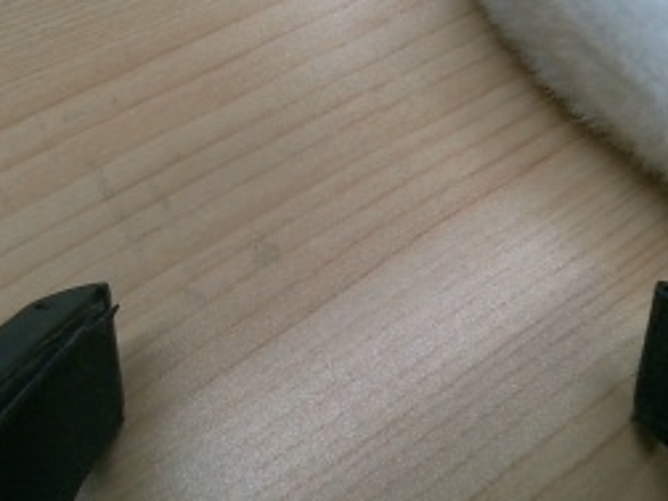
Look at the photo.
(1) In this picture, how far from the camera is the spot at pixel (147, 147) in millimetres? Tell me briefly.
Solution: Depth: 137 millimetres.
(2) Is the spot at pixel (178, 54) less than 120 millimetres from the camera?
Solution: No
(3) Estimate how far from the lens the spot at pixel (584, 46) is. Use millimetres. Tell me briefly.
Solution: About 142 millimetres.
